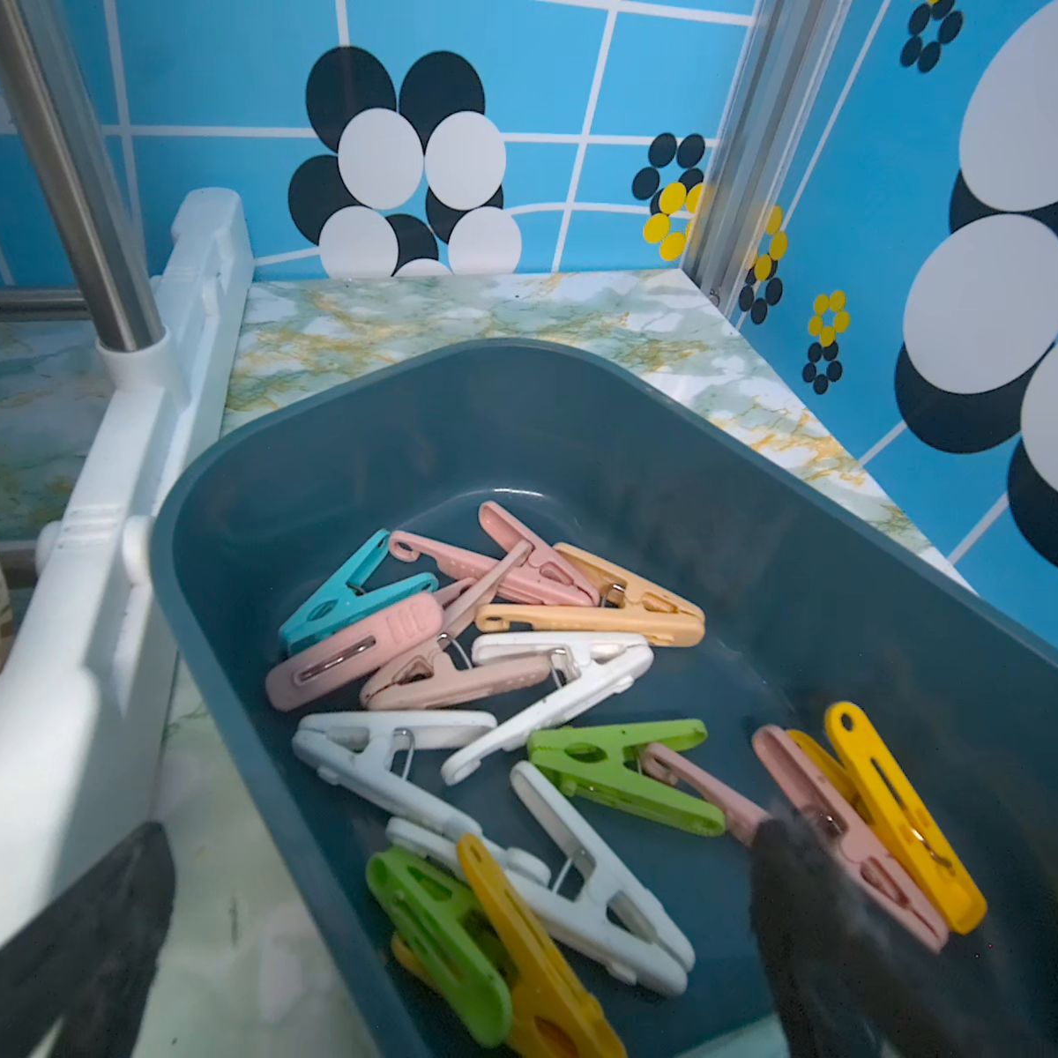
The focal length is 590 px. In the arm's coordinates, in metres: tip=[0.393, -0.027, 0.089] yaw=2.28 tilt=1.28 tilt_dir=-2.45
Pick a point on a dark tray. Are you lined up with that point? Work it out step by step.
Dark tray: pixel (483, 403)
Going straight down, the gripper lands at: (432, 953)
Offset right in the image ≈ 0.015 m
Offset up in the image ≈ 0.169 m
Image right, in the arm's axes = (cos(yaw), sin(yaw)) = (cos(2.28), sin(2.28)) = (-0.651, 0.759)
Image up, in the arm's axes = (-sin(yaw), cos(yaw)) = (-0.759, -0.651)
Move = offset right * image right + offset up * image up = 0.015 * (-0.651, 0.759) + 0.169 * (-0.759, -0.651) = (-0.138, -0.099) m
Target = tip + move = (0.393, -0.027) + (-0.138, -0.099) = (0.255, -0.126) m
Distance to move = sqrt((-0.138)^2 + (-0.099)^2) = 0.170 m
Lined up (within 0.02 m)? 0.170 >= 0.02, so no
